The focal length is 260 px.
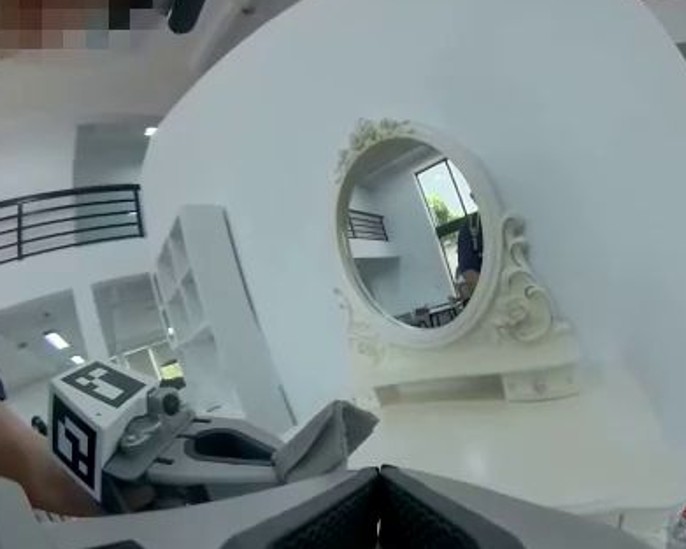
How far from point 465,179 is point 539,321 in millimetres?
395

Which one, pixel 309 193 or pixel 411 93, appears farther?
pixel 309 193

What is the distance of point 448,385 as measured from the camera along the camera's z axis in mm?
595

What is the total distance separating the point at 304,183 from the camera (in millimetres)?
1057

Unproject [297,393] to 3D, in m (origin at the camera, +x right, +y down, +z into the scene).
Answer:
(-0.239, 0.580, 1.225)

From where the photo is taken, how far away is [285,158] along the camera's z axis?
1.129m

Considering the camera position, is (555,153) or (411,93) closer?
(555,153)

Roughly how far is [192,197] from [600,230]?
223.2 centimetres

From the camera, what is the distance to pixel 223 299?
1366mm

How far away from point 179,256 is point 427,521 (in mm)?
1779

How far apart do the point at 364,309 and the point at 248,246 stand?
0.807 metres

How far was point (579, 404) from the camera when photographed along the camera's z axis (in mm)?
353

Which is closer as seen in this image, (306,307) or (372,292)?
(372,292)

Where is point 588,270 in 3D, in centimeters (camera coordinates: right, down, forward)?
(54.1, -3.8, 45.5)

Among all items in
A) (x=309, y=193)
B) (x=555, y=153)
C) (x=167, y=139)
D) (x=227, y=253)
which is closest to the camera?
(x=555, y=153)

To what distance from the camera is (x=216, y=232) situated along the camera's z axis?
1.475m

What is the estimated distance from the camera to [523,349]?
0.534 meters

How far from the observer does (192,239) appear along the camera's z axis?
137.6 centimetres

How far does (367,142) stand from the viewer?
814mm

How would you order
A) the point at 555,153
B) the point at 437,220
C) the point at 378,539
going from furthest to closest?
the point at 437,220
the point at 555,153
the point at 378,539

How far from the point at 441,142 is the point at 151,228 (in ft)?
10.419

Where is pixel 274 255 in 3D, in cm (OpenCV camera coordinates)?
(-31.1, -9.2, 123.0)

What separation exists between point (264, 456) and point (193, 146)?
7.307ft
